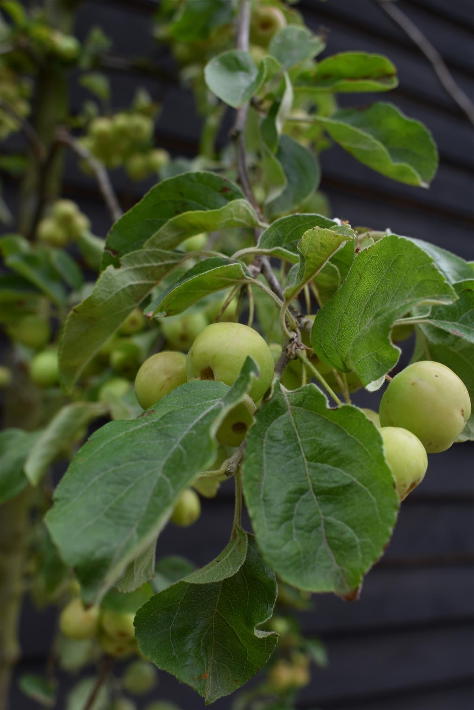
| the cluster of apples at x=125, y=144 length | 8.4 centimetres |
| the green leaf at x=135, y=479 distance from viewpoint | 30.5 centimetres |
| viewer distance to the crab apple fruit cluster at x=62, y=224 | 69.0 centimetres |
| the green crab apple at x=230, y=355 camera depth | 33.2 centimetres |
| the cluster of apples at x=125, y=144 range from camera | 78.1 centimetres |
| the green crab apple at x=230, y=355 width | 3.5 centimetres |
